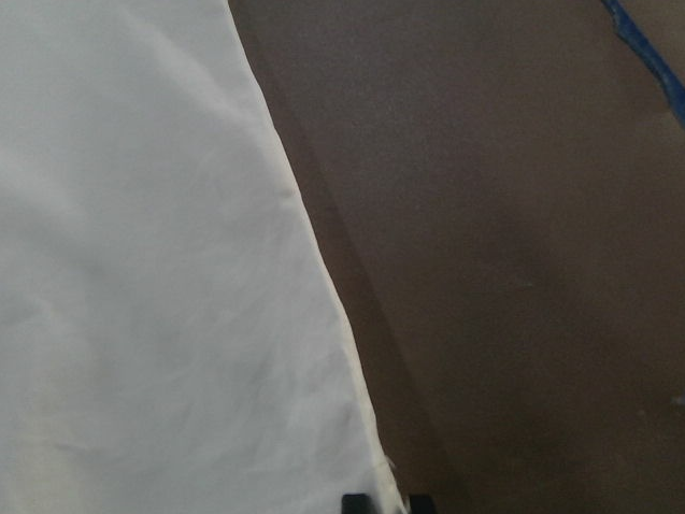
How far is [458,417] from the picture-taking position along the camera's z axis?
0.548ft

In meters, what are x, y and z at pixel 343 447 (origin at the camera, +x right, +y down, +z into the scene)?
(0.000, 0.062, 0.163)

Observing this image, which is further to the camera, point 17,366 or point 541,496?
point 17,366

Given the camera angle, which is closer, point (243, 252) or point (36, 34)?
point (243, 252)

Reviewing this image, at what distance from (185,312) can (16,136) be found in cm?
12.4

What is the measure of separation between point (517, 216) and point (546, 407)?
0.227ft

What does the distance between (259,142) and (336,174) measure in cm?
3.5

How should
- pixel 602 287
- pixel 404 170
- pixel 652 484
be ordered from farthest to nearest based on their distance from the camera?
pixel 404 170, pixel 602 287, pixel 652 484

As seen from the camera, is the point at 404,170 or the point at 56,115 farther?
the point at 56,115

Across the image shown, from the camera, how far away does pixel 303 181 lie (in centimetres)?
20.6

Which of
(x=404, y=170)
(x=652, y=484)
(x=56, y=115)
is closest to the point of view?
(x=652, y=484)

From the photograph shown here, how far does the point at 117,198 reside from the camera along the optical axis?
0.209 metres

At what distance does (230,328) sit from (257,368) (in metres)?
0.018

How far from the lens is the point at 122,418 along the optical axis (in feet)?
0.587

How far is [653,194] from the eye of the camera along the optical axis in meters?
0.185

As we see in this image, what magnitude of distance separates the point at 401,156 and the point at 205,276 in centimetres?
9.2

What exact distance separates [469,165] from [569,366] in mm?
84

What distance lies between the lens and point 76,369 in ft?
0.613

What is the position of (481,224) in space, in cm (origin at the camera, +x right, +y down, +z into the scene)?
(5.3, -1.3, 18.9)

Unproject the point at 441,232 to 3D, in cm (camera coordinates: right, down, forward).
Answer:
(3.8, -0.9, 19.0)

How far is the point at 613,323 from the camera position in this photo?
171mm

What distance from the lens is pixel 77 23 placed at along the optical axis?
247 mm

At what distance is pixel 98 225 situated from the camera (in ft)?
0.677
